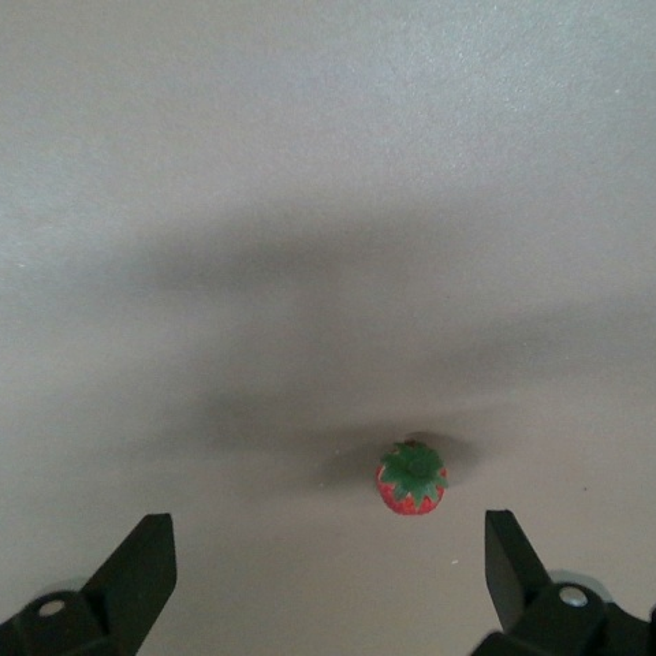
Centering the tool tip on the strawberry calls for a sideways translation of 0.033 m to the right.
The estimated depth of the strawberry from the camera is 0.245 m.
